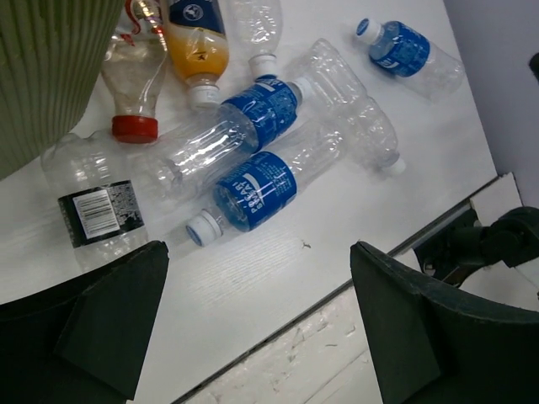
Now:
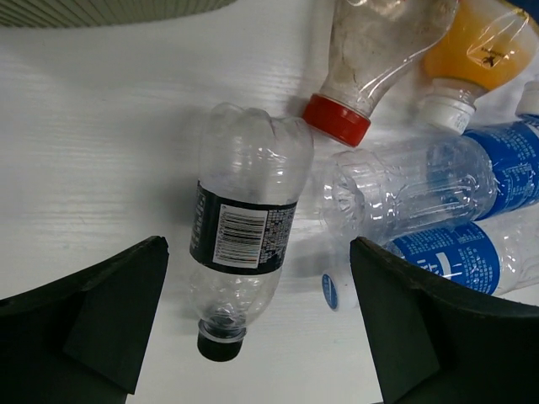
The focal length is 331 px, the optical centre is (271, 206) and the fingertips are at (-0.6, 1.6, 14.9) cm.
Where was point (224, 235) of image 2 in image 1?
[85, 217]
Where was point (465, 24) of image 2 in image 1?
[177, 45]
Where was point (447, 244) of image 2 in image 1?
[248, 168]
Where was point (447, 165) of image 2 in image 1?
[218, 124]
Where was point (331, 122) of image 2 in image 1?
[130, 128]
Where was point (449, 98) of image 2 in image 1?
[197, 86]
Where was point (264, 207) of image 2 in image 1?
[101, 187]
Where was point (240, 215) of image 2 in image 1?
[88, 199]
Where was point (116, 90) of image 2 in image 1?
out of view
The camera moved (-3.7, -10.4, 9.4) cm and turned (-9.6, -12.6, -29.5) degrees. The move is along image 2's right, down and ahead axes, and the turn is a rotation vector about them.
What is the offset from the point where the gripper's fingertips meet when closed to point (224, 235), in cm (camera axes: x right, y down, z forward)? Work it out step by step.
In image 1: (85, 217)
Lens distortion: small
Corrected for the turn = (85, 217) rotated by (9.6, 12.6, 29.5) degrees = (196, 95)
Shift in y = 95 - 235 = -140 px
Pixels from centre = 95 - 206 = -111 px
Depth = (focal length * move down - pixels from centre * move ahead) / shift = (331 * (-10.4) - (-111) * 9.4) / (-140) = (-3442.4 - (-1043.4)) / (-140) = -2399 / (-140) = 17.1 cm
Right of the camera = (x - centre x) * depth / focal length = (224 - 271) * 17.1 / 331 = -2.4 cm
Down from the camera = (y - centre y) * depth / focal length = (235 - 206) * 17.1 / 331 = 1.5 cm
Offset = (right, down, depth) - fingertips = (-2.4, 1.5, 17.1) - (-0.6, 1.6, 14.9) = (-1.8, -0.1, 2.2) cm
Is that point where the fingertips would close? maybe
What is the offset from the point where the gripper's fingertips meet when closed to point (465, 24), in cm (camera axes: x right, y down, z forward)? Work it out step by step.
In image 1: (177, 45)
Lens distortion: small
Corrected for the turn = (177, 45) rotated by (9.6, 12.6, 29.5) degrees = (357, -36)
Shift in x = 357 - 465 = -108 px
Pixels from centre = 357 - 271 = 86 px
Depth = (focal length * move right - pixels from centre * move ahead) / shift = (331 * (-3.7) - 86 * 9.4) / (-108) = (-1224.7 - 808.4) / (-108) = -2033.1 / (-108) = 18.8 cm
Right of the camera ~ 11.2 cm
Down from the camera ~ -10.5 cm
Offset = (right, down, depth) - fingertips = (11.2, -10.5, 18.8) - (-0.6, 1.6, 14.9) = (11.8, -12.1, 3.9) cm
Is that point where the fingertips would close? no
